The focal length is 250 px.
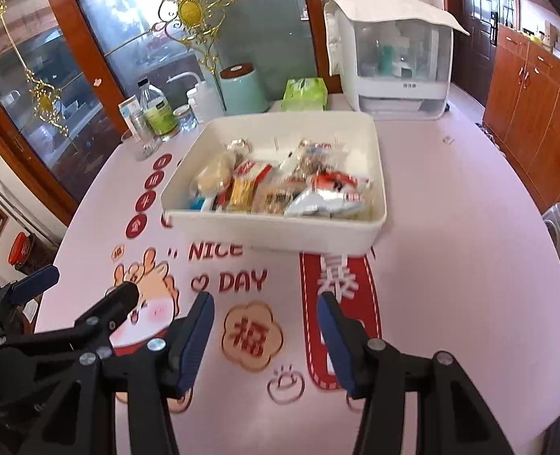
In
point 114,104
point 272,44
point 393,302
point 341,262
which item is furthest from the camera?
point 114,104

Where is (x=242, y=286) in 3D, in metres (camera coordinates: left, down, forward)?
(0.050, 0.080, 0.324)

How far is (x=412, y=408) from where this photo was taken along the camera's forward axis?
19.2 centimetres

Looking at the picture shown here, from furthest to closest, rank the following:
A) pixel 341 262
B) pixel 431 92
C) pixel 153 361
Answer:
pixel 431 92 → pixel 341 262 → pixel 153 361

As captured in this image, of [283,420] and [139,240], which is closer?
[283,420]

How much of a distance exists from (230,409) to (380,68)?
63.2 cm

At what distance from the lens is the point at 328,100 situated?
1.888 feet

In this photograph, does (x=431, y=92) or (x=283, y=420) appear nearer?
(x=283, y=420)

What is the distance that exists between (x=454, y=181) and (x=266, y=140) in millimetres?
374

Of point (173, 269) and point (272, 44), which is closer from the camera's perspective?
point (173, 269)

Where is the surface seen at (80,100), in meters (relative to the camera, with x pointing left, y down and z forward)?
(1.394, -0.930, 1.124)

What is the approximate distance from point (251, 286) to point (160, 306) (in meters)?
0.145

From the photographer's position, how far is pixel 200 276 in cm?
34.3

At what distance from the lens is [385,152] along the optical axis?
43.3 cm

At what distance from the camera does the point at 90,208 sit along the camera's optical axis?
0.510 m

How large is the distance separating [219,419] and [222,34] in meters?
0.790

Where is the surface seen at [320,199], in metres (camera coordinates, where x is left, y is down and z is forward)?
(-0.044, -0.030, 0.258)

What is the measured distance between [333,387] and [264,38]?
0.740m

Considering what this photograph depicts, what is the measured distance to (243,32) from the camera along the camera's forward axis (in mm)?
484

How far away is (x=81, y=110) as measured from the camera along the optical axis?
3.788 feet

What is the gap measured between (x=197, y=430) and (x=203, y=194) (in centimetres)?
34.6

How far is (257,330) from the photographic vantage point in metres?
0.285

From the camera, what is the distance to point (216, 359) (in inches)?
10.53
